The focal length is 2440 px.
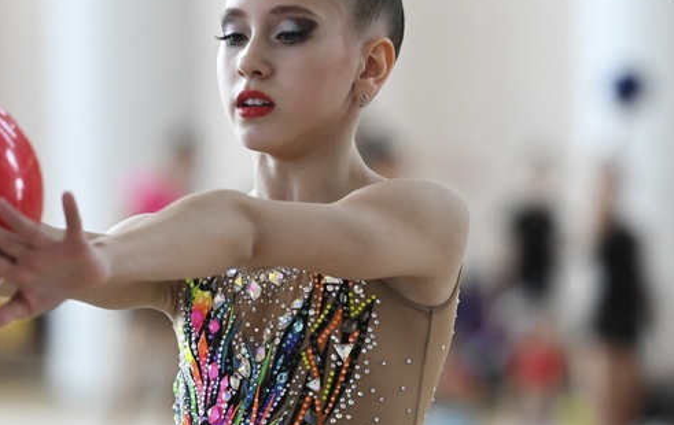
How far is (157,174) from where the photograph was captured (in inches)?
571

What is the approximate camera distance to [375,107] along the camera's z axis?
2061 centimetres

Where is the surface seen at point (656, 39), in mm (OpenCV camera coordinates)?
(2139, -1162, 16361)

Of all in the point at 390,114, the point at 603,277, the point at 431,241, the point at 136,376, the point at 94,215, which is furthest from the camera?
the point at 390,114

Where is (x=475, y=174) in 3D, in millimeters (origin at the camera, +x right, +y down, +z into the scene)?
(1286, -350, 22653)

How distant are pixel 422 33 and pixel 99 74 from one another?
4989mm

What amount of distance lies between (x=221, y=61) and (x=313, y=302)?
35 centimetres

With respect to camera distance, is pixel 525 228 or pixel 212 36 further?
pixel 212 36

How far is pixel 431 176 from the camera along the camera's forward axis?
22736 mm

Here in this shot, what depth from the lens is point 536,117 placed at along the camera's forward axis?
74.7 ft

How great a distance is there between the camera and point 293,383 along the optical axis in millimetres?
3256

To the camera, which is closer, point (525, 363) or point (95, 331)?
point (525, 363)

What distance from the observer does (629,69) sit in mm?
14106

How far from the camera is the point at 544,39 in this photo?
22841 millimetres

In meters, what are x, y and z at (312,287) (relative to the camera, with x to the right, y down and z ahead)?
(-0.03, 0.10, 3.33)

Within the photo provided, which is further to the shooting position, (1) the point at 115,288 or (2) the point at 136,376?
(2) the point at 136,376

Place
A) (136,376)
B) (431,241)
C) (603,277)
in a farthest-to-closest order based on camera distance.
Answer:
(136,376) > (603,277) > (431,241)

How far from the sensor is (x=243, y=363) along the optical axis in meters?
3.27

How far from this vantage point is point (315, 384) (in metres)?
3.26

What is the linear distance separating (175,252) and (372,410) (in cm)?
72

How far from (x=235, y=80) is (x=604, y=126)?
13485 mm

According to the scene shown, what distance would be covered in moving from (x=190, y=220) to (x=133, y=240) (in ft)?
0.39

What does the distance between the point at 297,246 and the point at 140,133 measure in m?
15.9
